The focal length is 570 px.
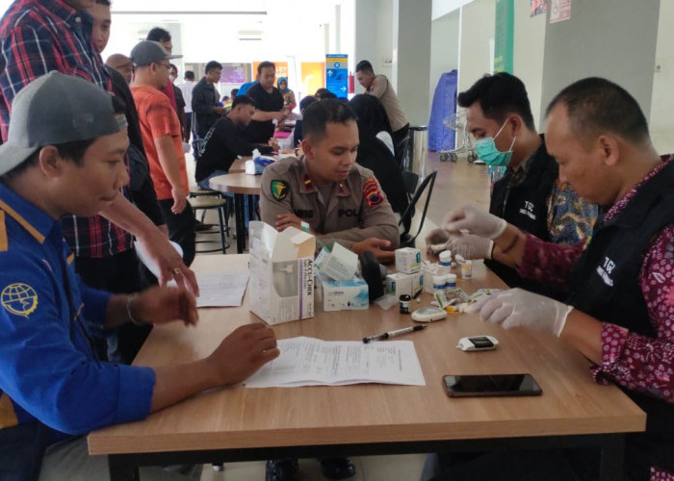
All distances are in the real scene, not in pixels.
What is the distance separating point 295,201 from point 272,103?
4822 millimetres

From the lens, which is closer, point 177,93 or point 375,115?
point 375,115

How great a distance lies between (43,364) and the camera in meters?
0.92

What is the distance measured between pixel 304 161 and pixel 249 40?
17.3m

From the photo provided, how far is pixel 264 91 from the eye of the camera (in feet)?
22.0

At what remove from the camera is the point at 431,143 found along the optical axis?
11.7 meters

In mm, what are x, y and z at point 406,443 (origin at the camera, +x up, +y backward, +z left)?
(-347, -981, -119)

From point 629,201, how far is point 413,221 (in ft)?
14.8

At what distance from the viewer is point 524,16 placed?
14.5ft

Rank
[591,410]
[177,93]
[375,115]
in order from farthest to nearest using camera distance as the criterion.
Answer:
1. [177,93]
2. [375,115]
3. [591,410]

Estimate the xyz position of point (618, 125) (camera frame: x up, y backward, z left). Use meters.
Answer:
(0.25, -1.25, -0.62)

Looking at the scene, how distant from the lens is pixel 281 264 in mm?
1389

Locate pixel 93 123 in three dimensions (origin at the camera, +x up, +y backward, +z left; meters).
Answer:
(0.22, -1.06, 0.45)

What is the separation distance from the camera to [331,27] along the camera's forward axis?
1725 centimetres

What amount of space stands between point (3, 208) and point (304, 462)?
1.48 metres

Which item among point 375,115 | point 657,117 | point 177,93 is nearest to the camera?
point 657,117

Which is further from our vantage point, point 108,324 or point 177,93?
point 177,93

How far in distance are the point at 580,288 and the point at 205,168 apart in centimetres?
387

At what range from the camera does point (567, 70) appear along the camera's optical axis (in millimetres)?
3256

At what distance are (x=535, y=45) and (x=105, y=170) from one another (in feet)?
12.4

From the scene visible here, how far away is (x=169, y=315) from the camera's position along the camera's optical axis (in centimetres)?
140

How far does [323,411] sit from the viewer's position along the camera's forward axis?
3.33 ft
